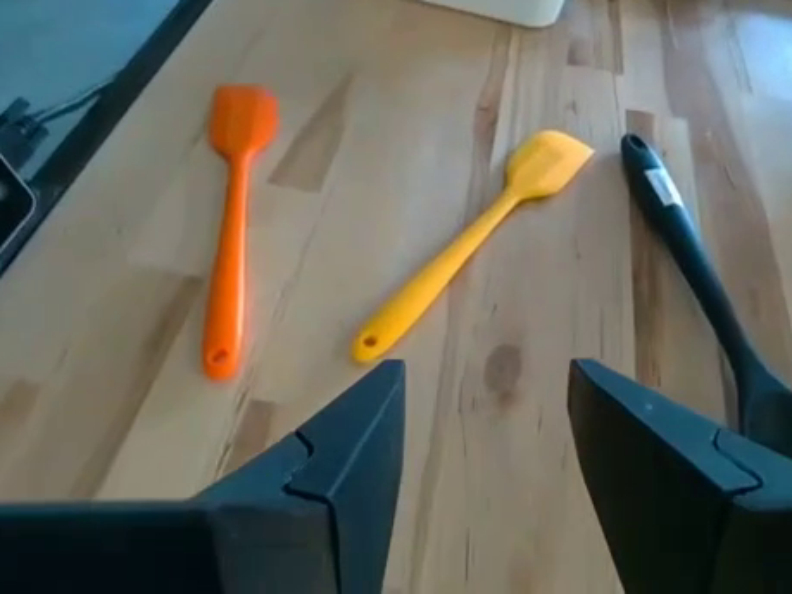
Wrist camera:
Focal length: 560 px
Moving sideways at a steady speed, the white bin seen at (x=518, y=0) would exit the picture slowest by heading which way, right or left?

Left.

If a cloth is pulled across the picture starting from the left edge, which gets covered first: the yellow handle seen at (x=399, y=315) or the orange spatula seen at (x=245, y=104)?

The orange spatula.

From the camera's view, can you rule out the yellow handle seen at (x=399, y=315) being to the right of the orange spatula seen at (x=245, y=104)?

No.

